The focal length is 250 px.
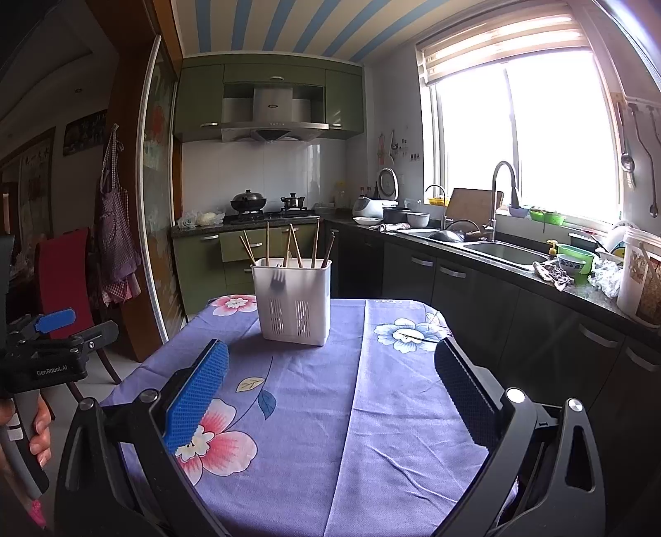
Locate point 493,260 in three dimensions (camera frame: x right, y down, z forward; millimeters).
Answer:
(600, -43, 783)

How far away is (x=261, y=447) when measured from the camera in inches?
10.20

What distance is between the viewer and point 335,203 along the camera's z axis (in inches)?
107.63

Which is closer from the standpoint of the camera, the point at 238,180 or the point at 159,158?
the point at 159,158

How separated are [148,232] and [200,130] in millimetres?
1071

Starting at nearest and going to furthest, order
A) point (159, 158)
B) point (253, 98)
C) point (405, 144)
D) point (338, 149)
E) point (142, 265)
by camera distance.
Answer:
point (142, 265) → point (159, 158) → point (405, 144) → point (253, 98) → point (338, 149)

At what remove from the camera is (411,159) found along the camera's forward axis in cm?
183.4

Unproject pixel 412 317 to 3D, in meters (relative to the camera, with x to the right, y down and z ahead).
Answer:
(0.207, 0.110, 0.600)

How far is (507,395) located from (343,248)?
6.014 ft

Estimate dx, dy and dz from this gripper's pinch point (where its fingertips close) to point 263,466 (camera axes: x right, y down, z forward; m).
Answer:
(-0.078, 0.194, 0.101)

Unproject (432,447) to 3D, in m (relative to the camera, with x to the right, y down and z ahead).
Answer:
(0.133, 0.223, 0.247)

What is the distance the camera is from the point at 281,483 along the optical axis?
20.9 centimetres

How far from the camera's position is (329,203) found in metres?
2.71

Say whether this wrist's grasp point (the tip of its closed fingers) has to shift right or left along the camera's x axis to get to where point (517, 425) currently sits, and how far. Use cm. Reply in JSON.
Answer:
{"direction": "right", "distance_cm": 5.5}

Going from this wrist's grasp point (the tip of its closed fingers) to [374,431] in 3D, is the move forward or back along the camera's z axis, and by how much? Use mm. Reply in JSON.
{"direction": "forward", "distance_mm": 155}

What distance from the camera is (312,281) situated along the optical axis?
447 mm

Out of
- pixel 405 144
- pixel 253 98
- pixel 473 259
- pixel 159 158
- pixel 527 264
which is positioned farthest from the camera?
pixel 253 98

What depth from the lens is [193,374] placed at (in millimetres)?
83

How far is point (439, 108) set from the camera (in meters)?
1.58

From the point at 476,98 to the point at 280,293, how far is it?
1847 mm

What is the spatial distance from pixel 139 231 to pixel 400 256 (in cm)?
144.0

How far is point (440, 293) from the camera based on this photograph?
3.288ft

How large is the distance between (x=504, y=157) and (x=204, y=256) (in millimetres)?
2281

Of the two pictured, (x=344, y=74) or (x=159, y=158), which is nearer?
(x=159, y=158)

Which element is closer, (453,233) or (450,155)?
(453,233)

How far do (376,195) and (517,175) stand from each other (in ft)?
4.20

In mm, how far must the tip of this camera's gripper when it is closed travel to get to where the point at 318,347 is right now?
375
